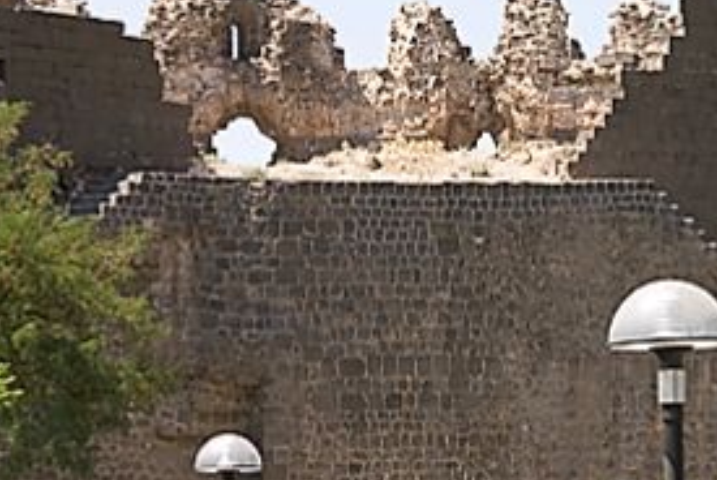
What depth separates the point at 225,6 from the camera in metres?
35.4

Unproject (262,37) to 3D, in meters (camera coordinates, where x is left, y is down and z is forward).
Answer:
(1.19, -2.49, 35.58)

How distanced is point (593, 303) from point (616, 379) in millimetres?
846

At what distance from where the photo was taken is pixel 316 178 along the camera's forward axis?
3203 centimetres

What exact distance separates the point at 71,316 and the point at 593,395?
7454mm

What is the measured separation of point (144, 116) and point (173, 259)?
83.4 inches

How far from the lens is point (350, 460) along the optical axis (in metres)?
29.8

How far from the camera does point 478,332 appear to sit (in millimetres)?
30281

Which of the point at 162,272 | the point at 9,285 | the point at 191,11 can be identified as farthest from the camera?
the point at 191,11

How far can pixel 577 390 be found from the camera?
30.5 m

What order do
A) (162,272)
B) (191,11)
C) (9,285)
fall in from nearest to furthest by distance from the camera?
(9,285) → (162,272) → (191,11)

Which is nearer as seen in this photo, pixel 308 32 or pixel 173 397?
pixel 173 397

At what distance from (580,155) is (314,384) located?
4.28 meters

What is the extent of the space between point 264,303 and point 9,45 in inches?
146

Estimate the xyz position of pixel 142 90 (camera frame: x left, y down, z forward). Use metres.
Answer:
(2.31, -1.60, 30.80)

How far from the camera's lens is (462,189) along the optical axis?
30448mm

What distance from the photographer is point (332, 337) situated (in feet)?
98.2

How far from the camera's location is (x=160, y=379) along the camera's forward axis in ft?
87.6

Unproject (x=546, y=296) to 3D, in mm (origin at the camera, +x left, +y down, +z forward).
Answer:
(-1991, 594, 30489)

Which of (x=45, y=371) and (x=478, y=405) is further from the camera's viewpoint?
(x=478, y=405)

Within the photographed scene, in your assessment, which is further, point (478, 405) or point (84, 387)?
point (478, 405)

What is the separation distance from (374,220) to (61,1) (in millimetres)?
6280

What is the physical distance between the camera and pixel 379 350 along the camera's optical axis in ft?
98.4
